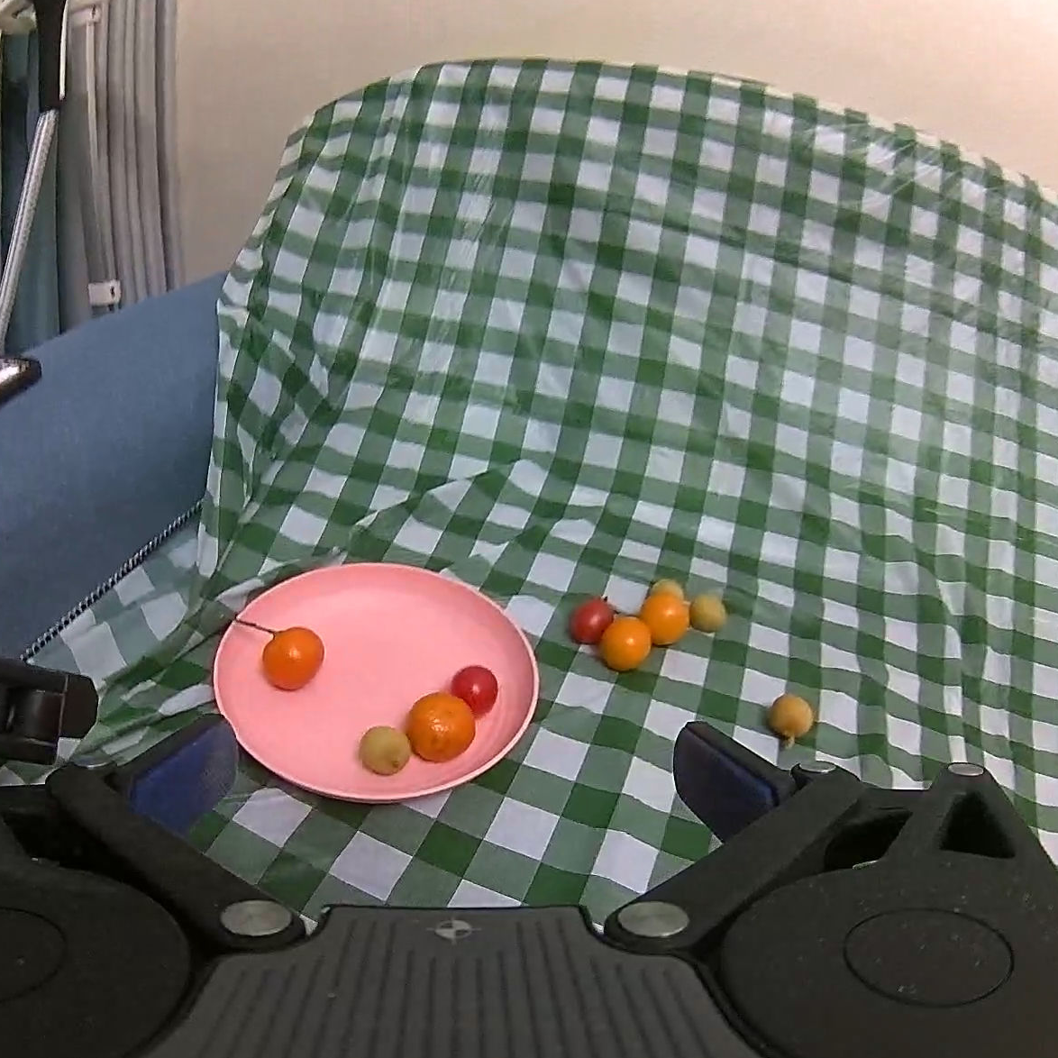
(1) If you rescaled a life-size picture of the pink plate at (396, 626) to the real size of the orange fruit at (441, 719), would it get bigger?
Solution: no
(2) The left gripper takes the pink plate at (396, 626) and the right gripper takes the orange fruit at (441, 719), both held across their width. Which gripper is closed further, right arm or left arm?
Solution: right arm
